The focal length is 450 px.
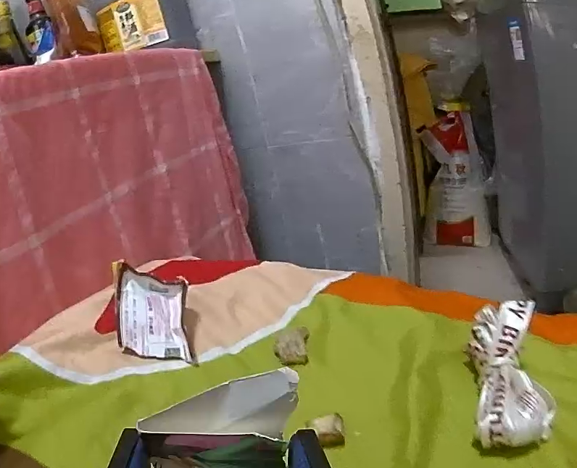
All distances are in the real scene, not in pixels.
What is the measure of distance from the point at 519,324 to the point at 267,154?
54.2 centimetres

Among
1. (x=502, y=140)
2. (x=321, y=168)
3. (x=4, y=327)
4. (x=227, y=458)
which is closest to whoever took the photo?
(x=227, y=458)

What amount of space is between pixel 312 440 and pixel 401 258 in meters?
0.66

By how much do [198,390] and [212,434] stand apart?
161mm

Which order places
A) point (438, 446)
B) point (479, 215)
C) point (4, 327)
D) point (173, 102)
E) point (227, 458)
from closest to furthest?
1. point (227, 458)
2. point (438, 446)
3. point (4, 327)
4. point (173, 102)
5. point (479, 215)

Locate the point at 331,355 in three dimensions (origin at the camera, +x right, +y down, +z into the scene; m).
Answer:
(0.029, 0.078, 0.282)

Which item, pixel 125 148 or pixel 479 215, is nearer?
pixel 125 148

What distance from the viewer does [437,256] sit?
1495 millimetres

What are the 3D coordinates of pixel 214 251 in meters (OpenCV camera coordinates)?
(-0.096, 0.023, 0.574)

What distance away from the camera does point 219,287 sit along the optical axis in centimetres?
34.9

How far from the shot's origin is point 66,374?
0.25 meters

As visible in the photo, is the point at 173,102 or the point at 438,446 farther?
the point at 173,102

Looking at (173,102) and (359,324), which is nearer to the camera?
(359,324)

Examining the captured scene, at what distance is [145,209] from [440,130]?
1272 millimetres

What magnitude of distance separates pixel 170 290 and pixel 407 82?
1371 millimetres

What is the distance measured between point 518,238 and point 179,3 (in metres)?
1.08

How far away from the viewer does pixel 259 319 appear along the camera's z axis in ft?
1.05

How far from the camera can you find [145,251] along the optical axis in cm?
43.9

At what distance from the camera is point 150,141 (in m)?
0.47

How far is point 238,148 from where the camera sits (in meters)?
0.72

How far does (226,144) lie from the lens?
2.102 ft

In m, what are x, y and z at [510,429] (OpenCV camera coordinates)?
(0.115, 0.089, 0.186)

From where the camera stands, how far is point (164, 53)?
0.51 metres
